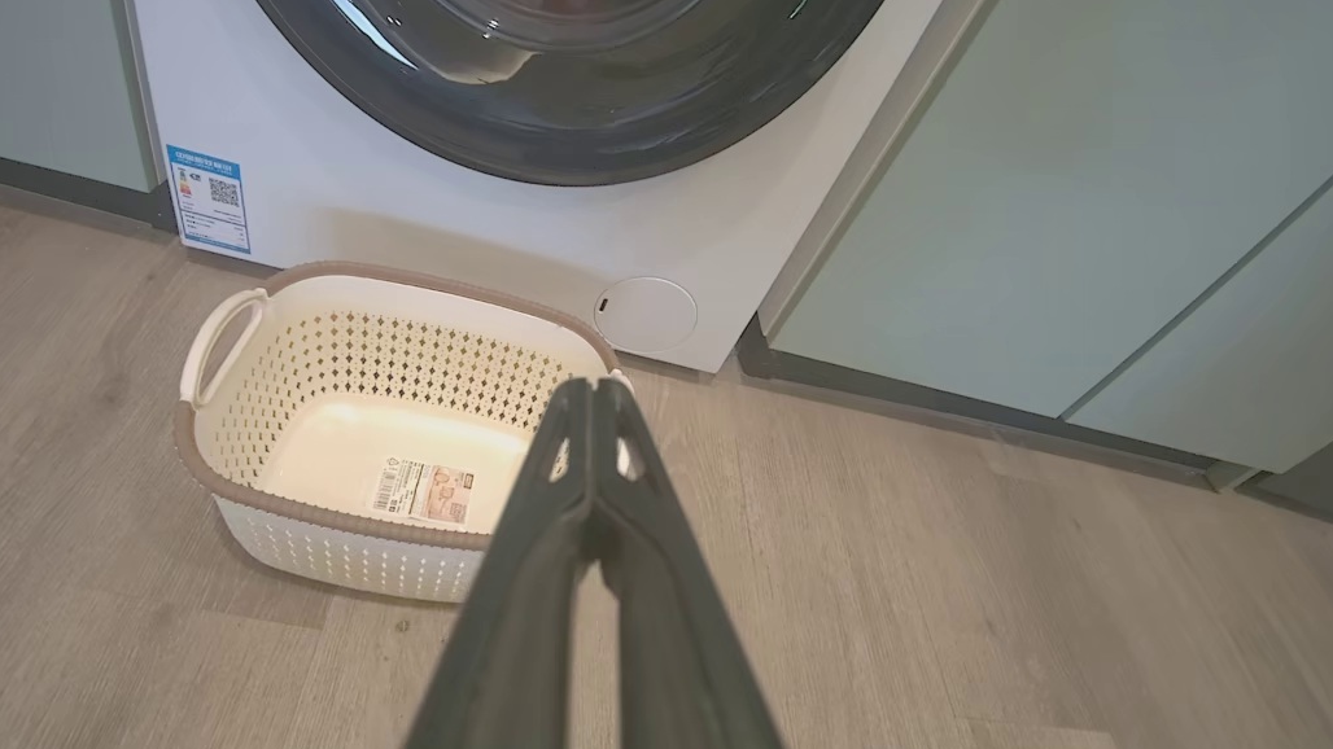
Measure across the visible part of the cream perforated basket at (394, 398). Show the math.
Physical size ≈ 25.1 cm
Endpoints: (347, 585), (425, 276)
Size in the image = sqrt((425 - 347)^2 + (585 - 276)^2) = 319 px
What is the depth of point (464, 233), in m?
0.633
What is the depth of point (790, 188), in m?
0.575
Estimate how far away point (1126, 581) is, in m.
0.746
